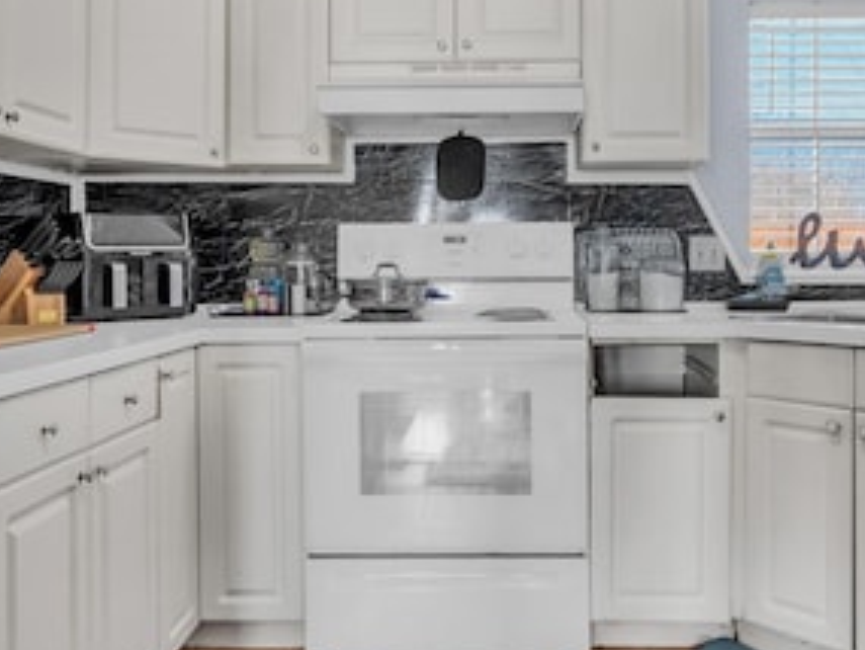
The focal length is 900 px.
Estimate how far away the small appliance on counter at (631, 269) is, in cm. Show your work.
Edge pixels: (577, 270), (688, 270)
Physical span ≈ 37.9 cm
Apparent span = 688 - 577 = 111 px
Depth = focal length * physical span / apparent span = 900 * 37.9 / 111 = 307.3 cm
